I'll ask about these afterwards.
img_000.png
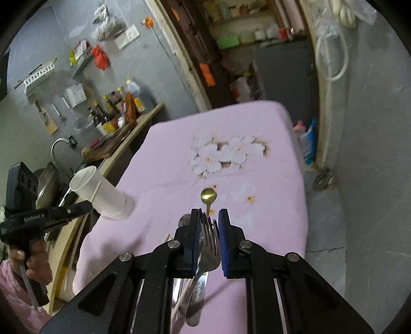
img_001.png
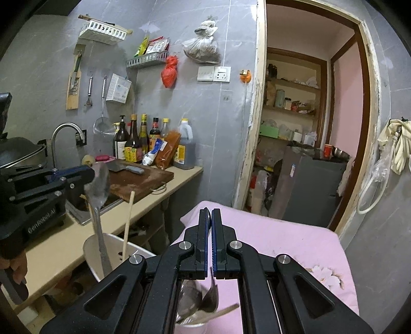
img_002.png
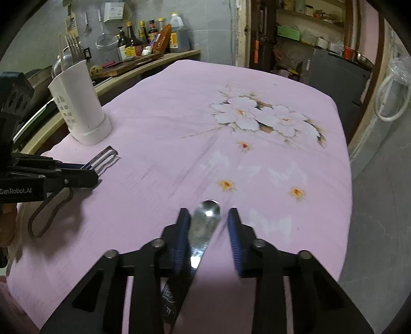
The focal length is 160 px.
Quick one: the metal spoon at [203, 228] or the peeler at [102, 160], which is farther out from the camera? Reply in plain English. Looks like the peeler.
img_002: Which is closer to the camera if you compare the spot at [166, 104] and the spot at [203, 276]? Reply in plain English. That would be the spot at [203, 276].
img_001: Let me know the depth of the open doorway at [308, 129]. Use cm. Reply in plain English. I'd estimate 169.5 centimeters.
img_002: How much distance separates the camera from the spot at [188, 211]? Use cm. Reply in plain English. Estimated at 11.8 centimeters.
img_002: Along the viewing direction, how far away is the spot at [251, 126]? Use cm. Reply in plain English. Looks like 20.1 centimeters.
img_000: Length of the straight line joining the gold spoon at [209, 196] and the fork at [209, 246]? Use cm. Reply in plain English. About 15.5 centimeters, straight-line.
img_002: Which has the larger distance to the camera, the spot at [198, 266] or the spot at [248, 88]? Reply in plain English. The spot at [248, 88], I'd say.
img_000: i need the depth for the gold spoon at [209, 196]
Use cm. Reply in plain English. Approximately 26.7 centimeters.
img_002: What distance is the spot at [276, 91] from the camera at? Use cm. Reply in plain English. It's 27.5 centimeters away.
